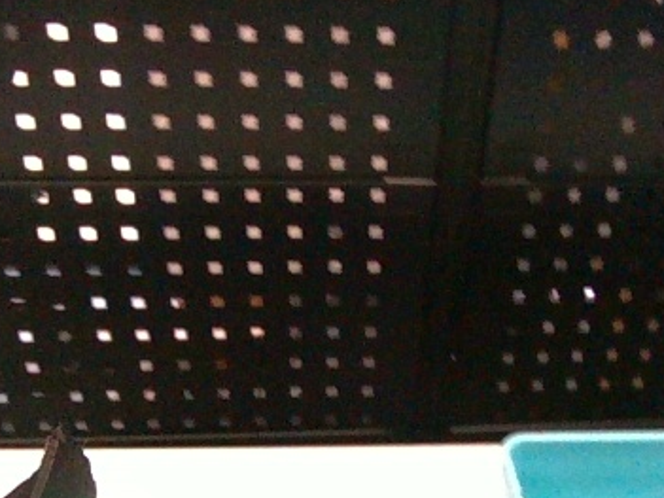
the surface at (458, 245) distance to camera (m) = 0.716
camera range to the surface at (40, 61) (m) = 0.628
the surface at (205, 171) distance from lens (m) = 0.701
estimated depth of the surface at (27, 188) (m) = 0.673
